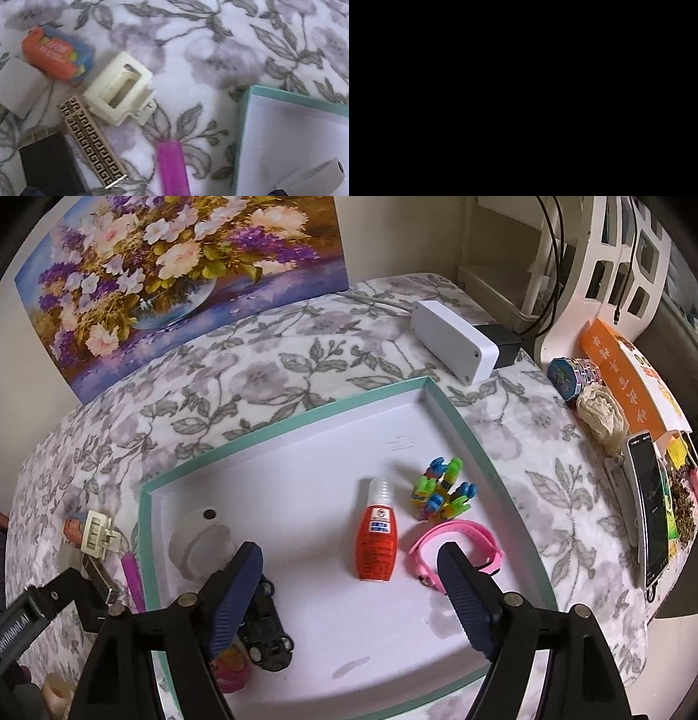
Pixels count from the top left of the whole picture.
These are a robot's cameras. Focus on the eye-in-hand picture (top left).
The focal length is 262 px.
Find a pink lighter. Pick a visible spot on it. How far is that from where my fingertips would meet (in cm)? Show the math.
Where the fingertips would meet: at (151, 180), depth: about 13.1 cm
Pink lighter: at (177, 193), depth: about 18.7 cm
Forward = object depth - fingertip depth = 18.7 - 13.1 = 5.6 cm
Right of the fingertips: about 1.9 cm
Down from the fingertips: about 2.6 cm
Straight-line distance = sqrt(forward^2 + right^2 + down^2) = sqrt(5.6^2 + 1.9^2 + 2.6^2) = 6.5 cm
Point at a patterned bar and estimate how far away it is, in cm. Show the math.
Location: (93, 147)
Edges: (80, 150), (103, 136)
Size in pixels = sqrt((103 - 80)^2 + (150 - 136)^2) = 27 px
Real size: about 2.1 cm
Distance = focal length * real size / size in pixels = 262 * 2.1 / 27 = 20.4 cm
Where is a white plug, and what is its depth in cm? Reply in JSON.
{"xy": [14, 90], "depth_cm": 19.5}
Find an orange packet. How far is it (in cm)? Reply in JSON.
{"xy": [56, 53], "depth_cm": 21.5}
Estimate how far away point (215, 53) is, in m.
0.24
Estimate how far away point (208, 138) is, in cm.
21.3
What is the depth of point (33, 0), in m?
0.25
